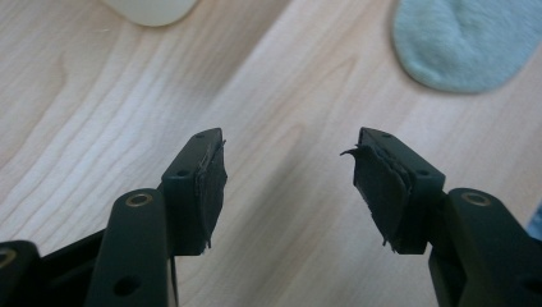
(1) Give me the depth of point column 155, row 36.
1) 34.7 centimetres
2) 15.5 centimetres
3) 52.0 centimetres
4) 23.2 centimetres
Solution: 2
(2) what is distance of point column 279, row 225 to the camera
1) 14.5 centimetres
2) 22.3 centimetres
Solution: 1
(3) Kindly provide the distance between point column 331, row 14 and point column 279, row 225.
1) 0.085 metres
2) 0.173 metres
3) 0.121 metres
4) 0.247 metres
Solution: 3
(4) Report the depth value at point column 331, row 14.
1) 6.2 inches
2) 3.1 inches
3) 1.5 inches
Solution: 1
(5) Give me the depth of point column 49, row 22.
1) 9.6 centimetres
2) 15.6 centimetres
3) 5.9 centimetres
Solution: 2
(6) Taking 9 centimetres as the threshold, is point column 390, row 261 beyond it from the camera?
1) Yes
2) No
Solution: 1
